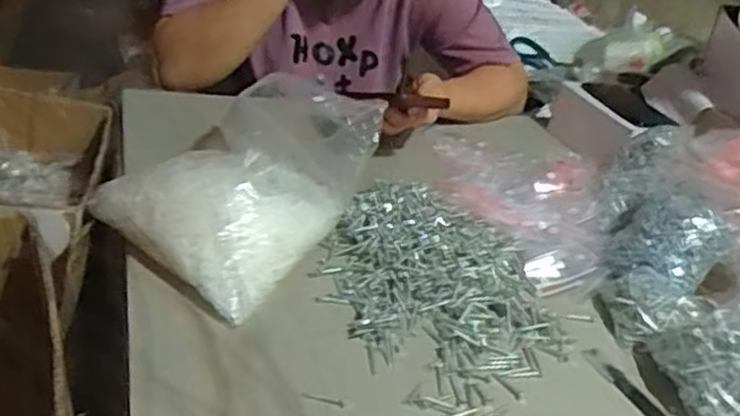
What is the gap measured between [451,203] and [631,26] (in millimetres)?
653

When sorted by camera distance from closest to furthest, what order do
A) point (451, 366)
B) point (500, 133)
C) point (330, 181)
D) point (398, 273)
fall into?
point (451, 366)
point (398, 273)
point (330, 181)
point (500, 133)

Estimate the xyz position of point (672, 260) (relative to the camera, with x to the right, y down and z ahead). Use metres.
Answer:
(0.296, 0.051, 0.718)

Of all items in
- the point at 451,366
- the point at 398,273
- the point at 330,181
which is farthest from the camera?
the point at 330,181

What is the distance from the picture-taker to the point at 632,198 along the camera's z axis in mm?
814

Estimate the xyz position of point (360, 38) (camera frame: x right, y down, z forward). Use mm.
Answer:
(-14, -246, 1063)

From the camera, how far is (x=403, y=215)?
2.396 feet

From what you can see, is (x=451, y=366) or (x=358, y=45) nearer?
(x=451, y=366)

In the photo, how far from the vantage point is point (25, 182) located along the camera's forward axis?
0.824 meters

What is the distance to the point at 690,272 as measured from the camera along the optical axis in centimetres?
72.3

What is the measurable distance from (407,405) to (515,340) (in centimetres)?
13.5

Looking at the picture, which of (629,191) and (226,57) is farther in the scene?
(226,57)

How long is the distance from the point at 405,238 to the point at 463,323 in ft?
0.346

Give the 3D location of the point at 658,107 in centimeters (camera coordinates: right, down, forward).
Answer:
(40.2, -14.0, 102.1)

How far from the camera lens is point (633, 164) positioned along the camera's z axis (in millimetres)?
852

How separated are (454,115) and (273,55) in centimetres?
26.7

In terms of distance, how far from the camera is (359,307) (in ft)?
2.083

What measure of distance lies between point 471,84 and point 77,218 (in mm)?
587

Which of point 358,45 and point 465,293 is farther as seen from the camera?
point 358,45

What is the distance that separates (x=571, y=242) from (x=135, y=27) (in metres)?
0.659

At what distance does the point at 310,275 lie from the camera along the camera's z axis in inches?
25.86

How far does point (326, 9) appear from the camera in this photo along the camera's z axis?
104.2cm

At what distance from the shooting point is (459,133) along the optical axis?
1.004 metres
